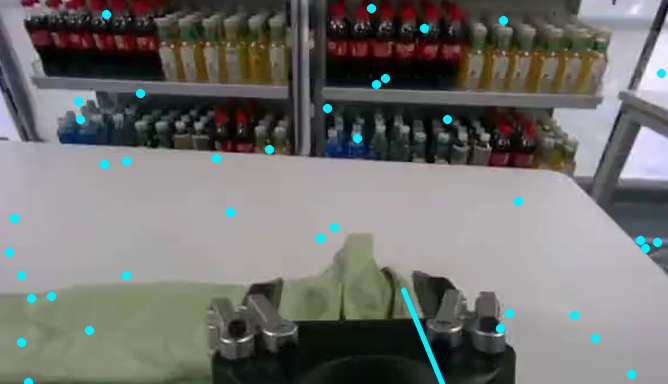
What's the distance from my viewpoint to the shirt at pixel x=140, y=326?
31.1 centimeters.
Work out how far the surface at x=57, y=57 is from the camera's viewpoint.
130.2 centimeters.
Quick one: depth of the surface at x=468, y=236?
43.2 centimeters.
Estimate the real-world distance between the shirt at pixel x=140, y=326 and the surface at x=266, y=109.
126.9 centimeters.
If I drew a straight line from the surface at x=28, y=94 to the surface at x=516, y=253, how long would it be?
247.3 centimeters.
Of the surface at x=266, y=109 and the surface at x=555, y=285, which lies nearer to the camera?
The surface at x=555, y=285.
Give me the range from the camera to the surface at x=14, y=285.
35.4 centimeters.
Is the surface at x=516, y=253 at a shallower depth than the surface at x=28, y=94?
Yep.
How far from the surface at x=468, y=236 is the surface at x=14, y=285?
45.7 centimeters.
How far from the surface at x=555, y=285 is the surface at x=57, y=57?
157.0 centimeters.
